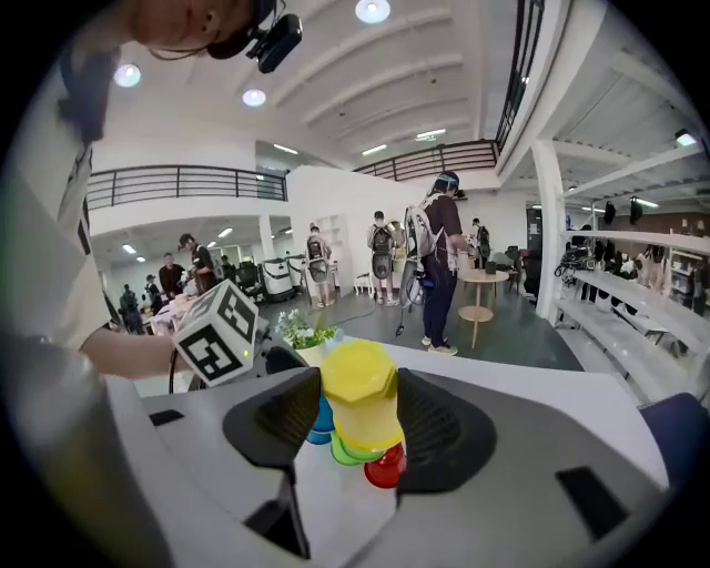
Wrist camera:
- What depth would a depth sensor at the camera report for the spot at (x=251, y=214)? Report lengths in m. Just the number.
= 3.89
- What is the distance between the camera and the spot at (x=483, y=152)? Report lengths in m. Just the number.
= 3.22
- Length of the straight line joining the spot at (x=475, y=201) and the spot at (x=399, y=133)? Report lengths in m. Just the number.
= 4.37
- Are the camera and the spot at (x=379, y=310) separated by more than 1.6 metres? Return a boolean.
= true
